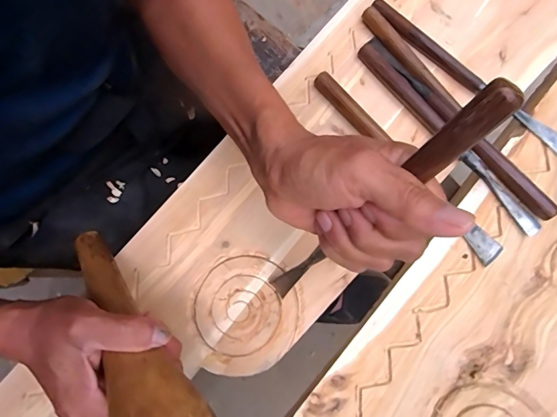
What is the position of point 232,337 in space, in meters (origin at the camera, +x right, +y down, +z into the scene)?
(-0.042, 0.119, 0.359)

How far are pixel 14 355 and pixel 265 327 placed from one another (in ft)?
0.659

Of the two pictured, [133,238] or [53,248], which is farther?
[53,248]

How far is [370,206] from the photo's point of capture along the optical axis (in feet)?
0.729

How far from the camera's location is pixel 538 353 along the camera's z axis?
0.339m

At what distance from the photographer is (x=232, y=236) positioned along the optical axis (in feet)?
1.236

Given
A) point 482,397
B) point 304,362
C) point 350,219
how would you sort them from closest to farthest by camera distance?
point 350,219 < point 482,397 < point 304,362

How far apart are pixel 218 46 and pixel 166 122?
221 millimetres

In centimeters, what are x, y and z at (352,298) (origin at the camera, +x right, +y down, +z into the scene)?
(17.2, 20.7, 88.4)

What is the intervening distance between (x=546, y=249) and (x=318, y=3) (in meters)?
1.042

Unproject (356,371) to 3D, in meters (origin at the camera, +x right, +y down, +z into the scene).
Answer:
(0.070, 0.144, 0.344)

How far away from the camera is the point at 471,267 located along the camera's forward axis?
0.358 meters

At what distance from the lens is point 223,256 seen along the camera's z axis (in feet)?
1.222

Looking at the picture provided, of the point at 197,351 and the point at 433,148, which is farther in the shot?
the point at 197,351

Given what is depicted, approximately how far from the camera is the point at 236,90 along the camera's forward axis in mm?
287

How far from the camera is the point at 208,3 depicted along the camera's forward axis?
12.23 inches

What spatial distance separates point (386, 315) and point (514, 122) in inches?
9.77

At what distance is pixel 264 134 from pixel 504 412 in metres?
0.314

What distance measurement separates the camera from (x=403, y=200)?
199 mm

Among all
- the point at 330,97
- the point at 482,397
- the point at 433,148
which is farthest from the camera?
the point at 330,97

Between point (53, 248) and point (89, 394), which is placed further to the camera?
point (53, 248)

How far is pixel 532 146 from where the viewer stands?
381 mm

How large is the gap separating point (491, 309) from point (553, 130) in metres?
0.197
